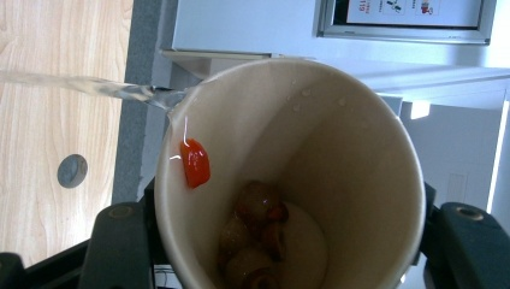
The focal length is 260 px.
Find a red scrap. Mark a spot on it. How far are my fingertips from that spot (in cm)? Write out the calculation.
Where the fingertips would meet: pixel (275, 159), depth ≈ 11.2 cm
Red scrap: pixel (196, 163), depth ≈ 8.6 cm
Forward = object depth - fingertip depth = 8.6 - 11.2 = -2.6 cm
Right of the fingertips ≈ -2.8 cm
Down from the fingertips ≈ 0.0 cm
Straight-line distance = sqrt(forward^2 + right^2 + down^2) = sqrt((-2.6)^2 + (-2.8)^2 + 0.0^2) = 3.8 cm
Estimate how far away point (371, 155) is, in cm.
9.2
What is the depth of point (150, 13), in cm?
142.6
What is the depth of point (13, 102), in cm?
28.9
